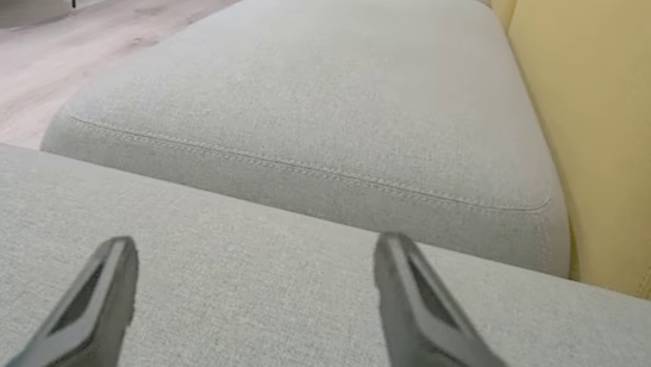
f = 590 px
Subtracting the depth of point (452, 269) from that of point (543, 145) gives 32.2 cm.
Point (127, 209) sits 37.1 cm from the camera.
Looking through the camera, point (262, 310) is about 29.0 cm away.
The picture puts point (625, 194) at a depth of 54.8 cm.
Point (364, 81) sits deeper in the scene than point (588, 324), by 36.5 cm.
